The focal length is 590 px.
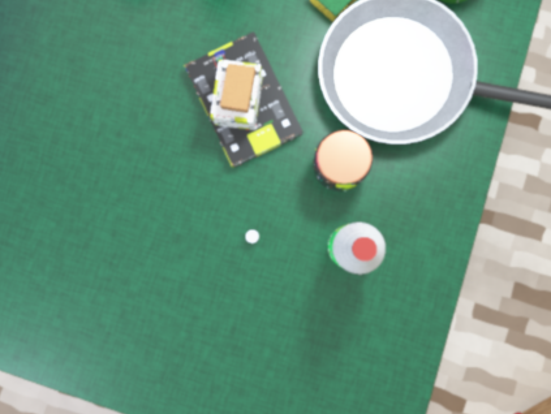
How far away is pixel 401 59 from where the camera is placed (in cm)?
95.3

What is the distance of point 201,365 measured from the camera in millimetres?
942

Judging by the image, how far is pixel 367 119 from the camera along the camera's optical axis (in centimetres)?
95.0

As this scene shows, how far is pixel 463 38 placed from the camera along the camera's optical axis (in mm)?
918

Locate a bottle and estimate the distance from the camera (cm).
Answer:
[357, 248], 73.2 cm

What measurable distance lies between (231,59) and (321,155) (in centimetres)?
23.1

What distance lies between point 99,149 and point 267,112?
28.7 cm

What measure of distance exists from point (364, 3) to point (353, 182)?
294 mm

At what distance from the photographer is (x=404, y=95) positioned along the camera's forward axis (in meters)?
0.950

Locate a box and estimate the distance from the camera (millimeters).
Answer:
[237, 87], 851 millimeters

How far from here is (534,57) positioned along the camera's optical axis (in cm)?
163.0

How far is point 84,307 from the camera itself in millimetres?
954

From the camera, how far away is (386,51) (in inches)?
37.60

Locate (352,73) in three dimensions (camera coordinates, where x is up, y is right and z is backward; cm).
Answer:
(21.7, 12.5, -95.5)

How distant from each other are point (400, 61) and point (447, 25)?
0.089 meters

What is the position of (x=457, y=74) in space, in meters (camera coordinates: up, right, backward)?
(0.209, 0.288, -0.938)
